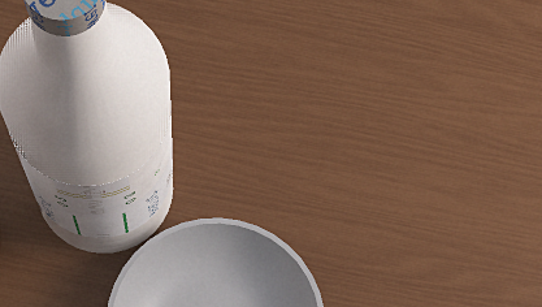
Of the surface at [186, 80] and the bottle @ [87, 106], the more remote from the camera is the surface at [186, 80].
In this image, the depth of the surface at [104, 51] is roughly 591 mm.
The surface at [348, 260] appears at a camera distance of 829 mm.
